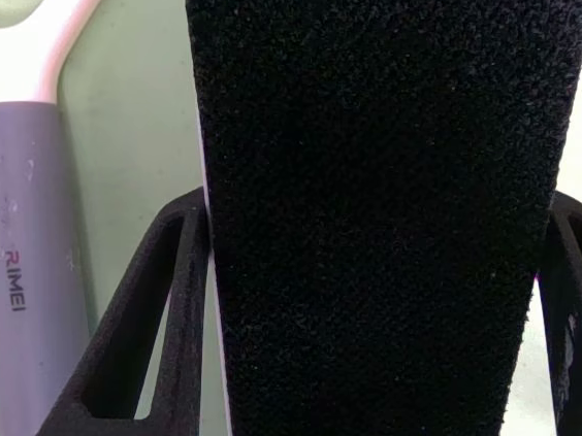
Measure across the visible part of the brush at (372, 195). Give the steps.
Physical size ~ 5.4 cm
Opposite edges: (205, 195), (551, 195)
Apparent size = 551 - 205 = 346 px
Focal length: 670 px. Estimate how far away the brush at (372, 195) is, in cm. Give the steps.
Distance from the camera = focal length * physical size / apparent size = 670 * 5.4 / 346 = 10.5 cm
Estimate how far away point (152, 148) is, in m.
0.17
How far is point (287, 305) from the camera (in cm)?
11.5
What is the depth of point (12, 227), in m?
0.15
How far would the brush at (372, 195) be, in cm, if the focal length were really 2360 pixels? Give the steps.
Distance from the camera = focal length * physical size / apparent size = 2360 * 5.4 / 346 = 36.8 cm
